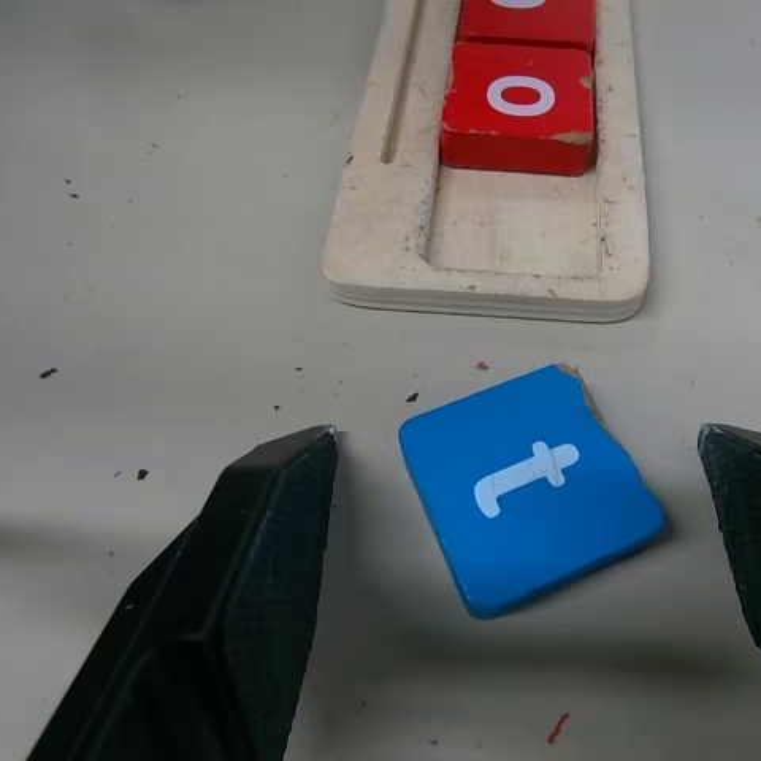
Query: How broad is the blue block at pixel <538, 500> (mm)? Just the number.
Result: 31
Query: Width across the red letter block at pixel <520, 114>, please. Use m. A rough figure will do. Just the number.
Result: 0.03
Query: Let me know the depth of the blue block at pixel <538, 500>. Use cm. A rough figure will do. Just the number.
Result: 9
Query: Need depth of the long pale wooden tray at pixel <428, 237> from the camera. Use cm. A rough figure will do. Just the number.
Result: 12
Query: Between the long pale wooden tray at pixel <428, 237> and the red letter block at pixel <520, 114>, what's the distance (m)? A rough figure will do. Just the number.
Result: 0.03
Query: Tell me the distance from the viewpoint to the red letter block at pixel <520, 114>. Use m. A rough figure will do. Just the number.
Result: 0.13
